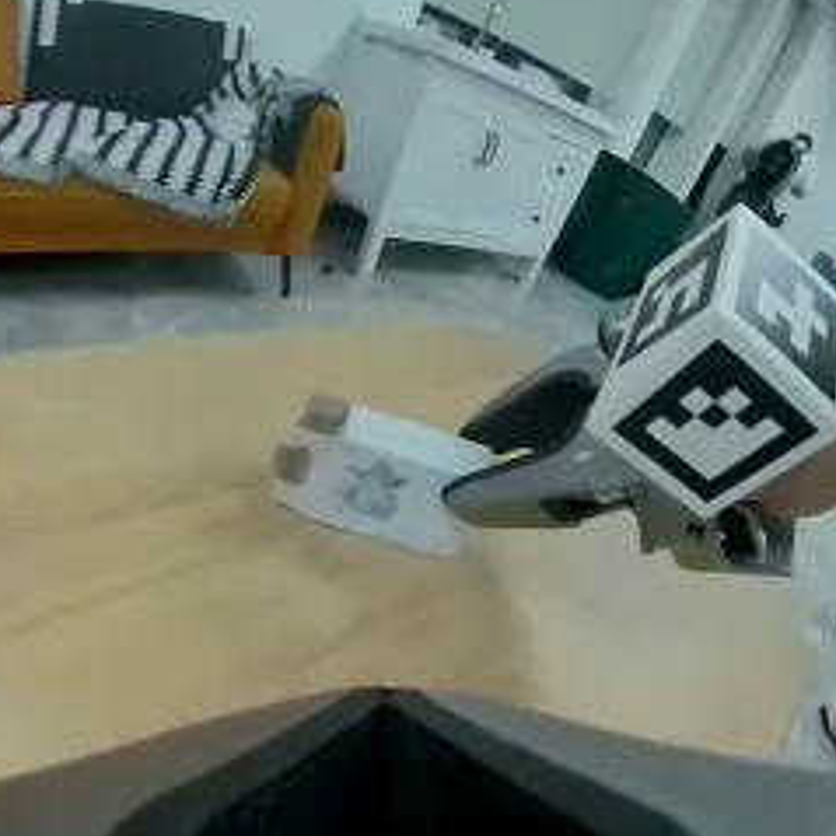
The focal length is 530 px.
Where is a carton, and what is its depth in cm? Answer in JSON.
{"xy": [376, 470], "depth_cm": 29.2}
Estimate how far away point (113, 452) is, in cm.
30.5
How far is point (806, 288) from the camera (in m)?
0.16
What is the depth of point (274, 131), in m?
1.19
